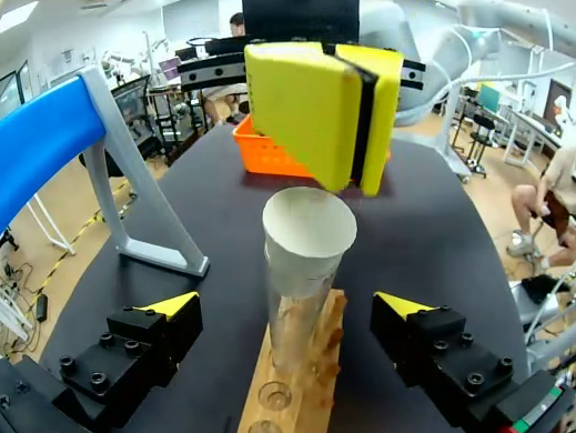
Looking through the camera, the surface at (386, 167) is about 49.3 cm away.
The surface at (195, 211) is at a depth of 38.3 cm.
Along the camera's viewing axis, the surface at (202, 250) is 32.2 cm out.
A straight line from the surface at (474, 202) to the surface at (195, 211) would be 217.6 cm long.
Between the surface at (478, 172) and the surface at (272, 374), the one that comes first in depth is the surface at (272, 374).
